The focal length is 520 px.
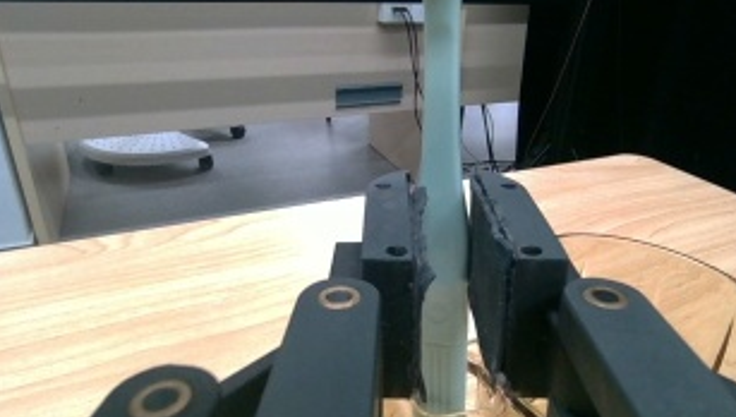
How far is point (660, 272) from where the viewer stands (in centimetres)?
16.2

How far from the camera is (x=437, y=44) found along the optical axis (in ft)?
0.299

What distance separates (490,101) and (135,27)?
1071mm

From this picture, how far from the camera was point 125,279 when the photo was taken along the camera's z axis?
1.019 ft

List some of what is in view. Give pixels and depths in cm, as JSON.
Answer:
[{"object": "pale green toothbrush", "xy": [442, 140], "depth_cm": 9.4}]

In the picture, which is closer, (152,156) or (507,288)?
(507,288)

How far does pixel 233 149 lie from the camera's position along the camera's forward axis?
2.115 meters

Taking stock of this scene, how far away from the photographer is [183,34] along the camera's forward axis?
1.260m

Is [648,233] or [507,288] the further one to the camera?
[648,233]

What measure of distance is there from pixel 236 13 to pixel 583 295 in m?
1.356

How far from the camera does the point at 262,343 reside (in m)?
0.266

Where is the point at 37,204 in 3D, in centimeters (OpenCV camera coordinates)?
(-80.5, -1.0, 128.7)

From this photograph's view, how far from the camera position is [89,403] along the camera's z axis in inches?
9.00

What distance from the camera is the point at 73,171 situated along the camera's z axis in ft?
6.154

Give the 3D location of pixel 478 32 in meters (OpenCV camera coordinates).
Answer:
(0.343, -0.547, 1.573)

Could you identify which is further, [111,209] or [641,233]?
[111,209]

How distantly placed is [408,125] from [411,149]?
91mm

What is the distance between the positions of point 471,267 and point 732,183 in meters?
1.424
